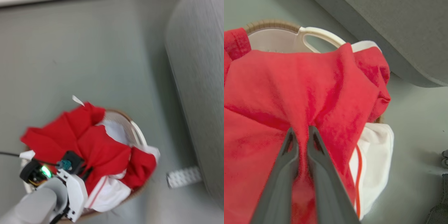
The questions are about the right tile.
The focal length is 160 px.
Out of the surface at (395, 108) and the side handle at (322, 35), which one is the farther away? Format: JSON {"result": "surface at (395, 108)"}
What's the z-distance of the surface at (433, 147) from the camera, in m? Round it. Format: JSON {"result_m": 0.47}
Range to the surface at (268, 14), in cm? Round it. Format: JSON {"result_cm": 38}
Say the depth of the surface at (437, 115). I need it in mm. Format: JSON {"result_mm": 512}
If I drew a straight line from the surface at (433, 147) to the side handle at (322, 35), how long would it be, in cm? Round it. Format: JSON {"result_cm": 43}
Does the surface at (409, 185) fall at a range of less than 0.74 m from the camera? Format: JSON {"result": true}
